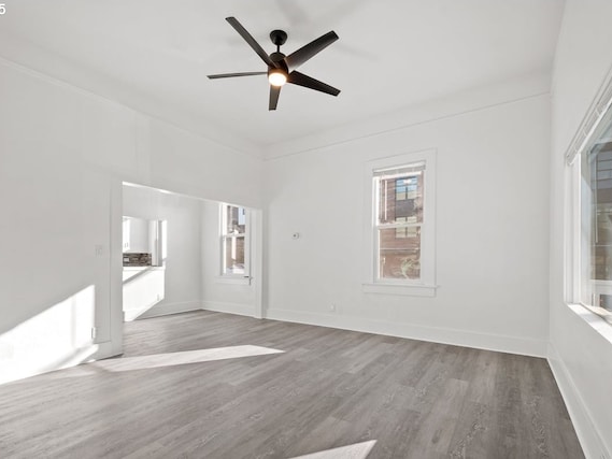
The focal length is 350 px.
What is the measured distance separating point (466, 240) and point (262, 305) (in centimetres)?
352

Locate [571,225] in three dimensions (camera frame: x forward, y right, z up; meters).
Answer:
(2.91, 2.16, 0.04)

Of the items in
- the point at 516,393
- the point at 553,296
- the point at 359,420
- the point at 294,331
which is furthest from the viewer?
the point at 294,331

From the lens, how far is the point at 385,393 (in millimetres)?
2904

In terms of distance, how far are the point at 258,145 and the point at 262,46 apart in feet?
9.62

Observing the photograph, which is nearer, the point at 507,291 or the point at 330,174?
the point at 507,291

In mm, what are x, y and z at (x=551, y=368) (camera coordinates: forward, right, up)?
(3499, 2404, -1361)

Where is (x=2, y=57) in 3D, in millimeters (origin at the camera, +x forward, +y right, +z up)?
(3170, -2770, 1571)

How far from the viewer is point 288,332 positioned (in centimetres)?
510

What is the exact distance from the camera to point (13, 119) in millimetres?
3225

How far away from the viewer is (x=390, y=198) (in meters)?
5.13

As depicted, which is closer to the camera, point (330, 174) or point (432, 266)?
point (432, 266)

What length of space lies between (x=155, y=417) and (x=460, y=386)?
8.11ft

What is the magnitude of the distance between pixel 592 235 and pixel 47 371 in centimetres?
473

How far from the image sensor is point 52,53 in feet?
11.5

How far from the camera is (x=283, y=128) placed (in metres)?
5.62

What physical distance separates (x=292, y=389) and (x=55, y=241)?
8.98 ft

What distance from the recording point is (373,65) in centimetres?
377

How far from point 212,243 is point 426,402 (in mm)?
5433

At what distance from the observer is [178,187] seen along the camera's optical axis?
15.5 feet

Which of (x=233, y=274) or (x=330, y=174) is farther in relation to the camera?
(x=233, y=274)

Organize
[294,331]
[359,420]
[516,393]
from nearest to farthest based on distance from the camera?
[359,420] → [516,393] → [294,331]

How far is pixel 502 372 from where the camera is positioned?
3.42 m
